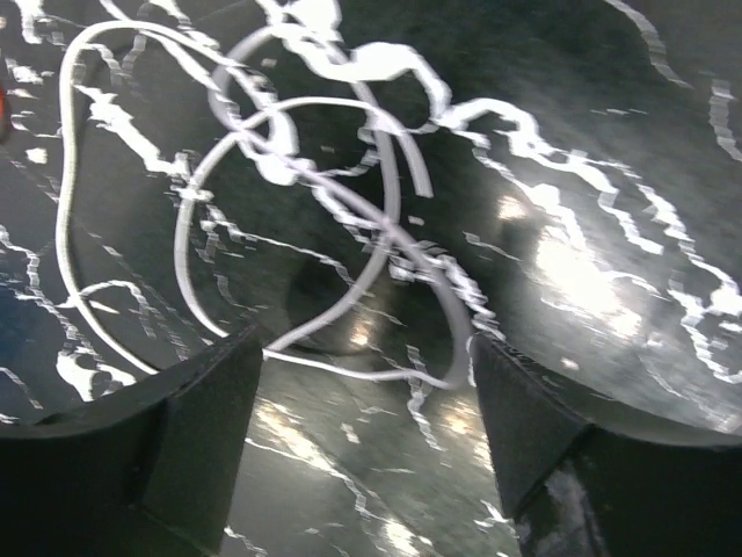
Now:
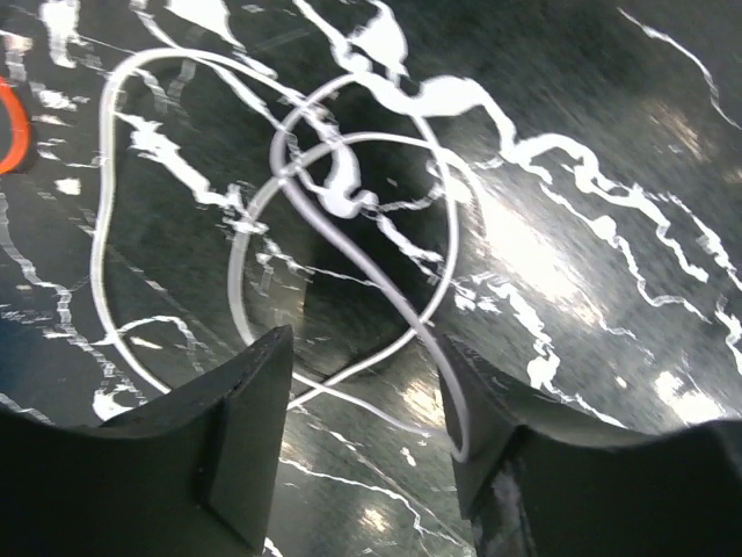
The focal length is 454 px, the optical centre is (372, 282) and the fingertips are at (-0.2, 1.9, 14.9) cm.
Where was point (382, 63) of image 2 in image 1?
[315, 30]
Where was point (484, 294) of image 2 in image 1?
[422, 264]
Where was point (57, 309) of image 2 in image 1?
[27, 272]
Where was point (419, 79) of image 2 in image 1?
[350, 46]
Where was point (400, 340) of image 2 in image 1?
[337, 310]
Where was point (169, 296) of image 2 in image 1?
[124, 262]
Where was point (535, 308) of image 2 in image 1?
[476, 280]
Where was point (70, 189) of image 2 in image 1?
[38, 158]
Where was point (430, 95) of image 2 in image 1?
[363, 61]
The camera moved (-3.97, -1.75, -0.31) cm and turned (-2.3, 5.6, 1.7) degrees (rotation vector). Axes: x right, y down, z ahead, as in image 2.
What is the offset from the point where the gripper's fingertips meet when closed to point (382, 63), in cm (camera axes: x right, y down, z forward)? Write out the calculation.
Same point in image 1: (315, 30)
Lens distortion: small
Without the rotation = (315, 30) rotated by (2.3, -5.6, -1.7) degrees = (259, 3)
Parallax in x = 259 − 382 = -123 px
Pixels from centre = 259 − 372 = -113 px
Depth = (focal length × move right − pixels from centre × move ahead) / parallax = (454 × (-3.97) − (-113) × (-0.31)) / (-123) = (-1802.38 − 35.03) / (-123) = -1837.41 / (-123) = 14.9 cm
Right of the camera = (x − centre x) × depth / focal length = (382 − 372) × 14.9 / 454 = 0.3 cm
Down from the camera = (y − centre y) × depth / focal length = (63 − 282) × 14.9 / 454 = -7.2 cm
From the fingertips = (right, down, depth) − fingertips = (0.3, -7.2, 14.9) − (-0.2, 1.9, 14.9) = (0.5, -9.1, 0.0) cm
Would closing now pinch that exact spot? no
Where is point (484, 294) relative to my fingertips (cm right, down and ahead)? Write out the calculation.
Same point in image 1: (422, 264)
Lens distortion: small
Without the rotation = (422, 264) rotated by (2.3, -5.6, -1.7) degrees = (377, 245)
Parallax in x = 377 − 484 = -107 px
Pixels from centre = 377 − 372 = 5 px
Depth = (focal length × move right − pixels from centre × move ahead) / parallax = (454 × (-3.97) − 5 × (-0.31)) / (-107) = (-1802.38 − (-1.55)) / (-107) = -1800.83 / (-107) = 16.8 cm
Right of the camera = (x − centre x) × depth / focal length = (484 − 372) × 16.8 / 454 = 4.1 cm
Down from the camera = (y − centre y) × depth / focal length = (294 − 282) × 16.8 / 454 = 0.4 cm
From the fingertips = (right, down, depth) − fingertips = (4.1, 0.4, 16.8) − (-0.2, 1.9, 14.9) = (4.3, -1.5, 1.9) cm
Would closing now pinch that exact spot? no
